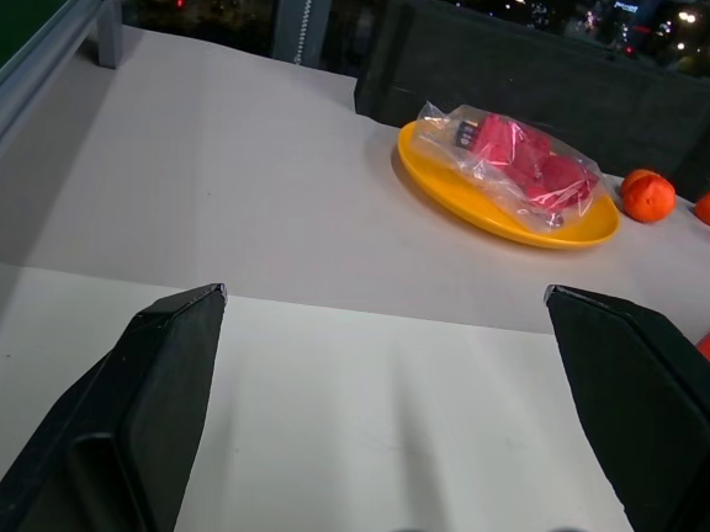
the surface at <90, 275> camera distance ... 23 centimetres
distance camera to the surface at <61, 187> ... 27 centimetres
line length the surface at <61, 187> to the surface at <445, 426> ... 24 centimetres
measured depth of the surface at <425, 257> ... 33 centimetres
